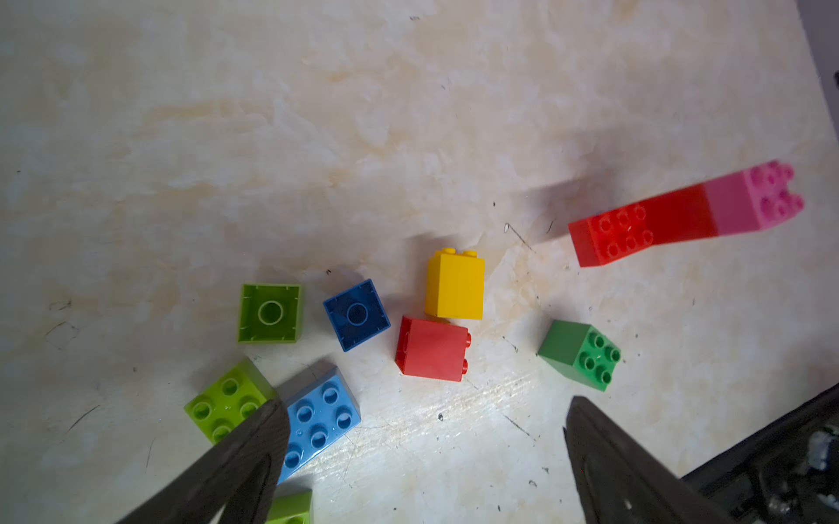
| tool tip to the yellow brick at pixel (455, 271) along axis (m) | 0.104 |
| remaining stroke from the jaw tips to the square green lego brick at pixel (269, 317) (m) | 0.074 |
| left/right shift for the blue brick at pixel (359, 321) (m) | left 0.040 |
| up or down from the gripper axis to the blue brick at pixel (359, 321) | down |
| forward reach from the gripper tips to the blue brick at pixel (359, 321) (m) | 0.084 |
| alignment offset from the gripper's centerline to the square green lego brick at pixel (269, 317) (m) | left 0.090 and down 0.022 |
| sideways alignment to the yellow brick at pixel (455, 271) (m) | right 0.022 |
